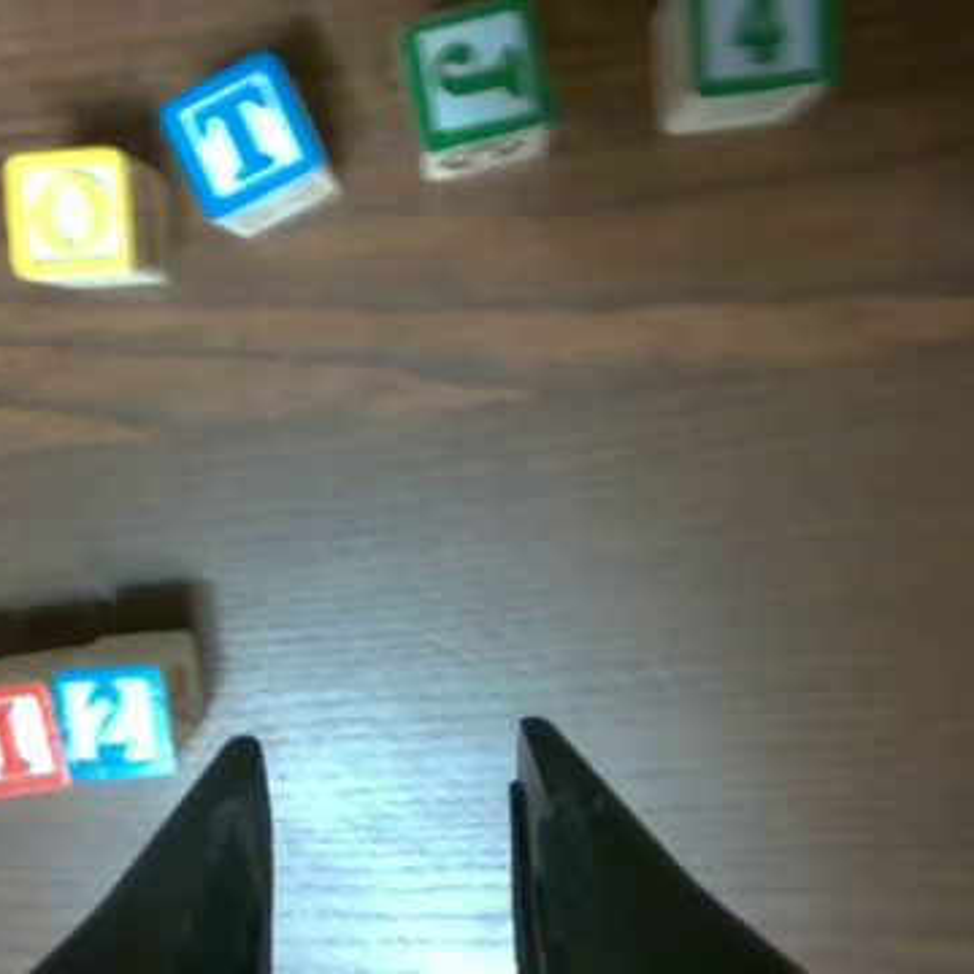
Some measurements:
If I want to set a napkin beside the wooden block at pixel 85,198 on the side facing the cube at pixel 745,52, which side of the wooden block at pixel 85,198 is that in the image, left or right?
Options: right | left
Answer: right
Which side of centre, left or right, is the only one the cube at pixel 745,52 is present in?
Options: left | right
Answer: right
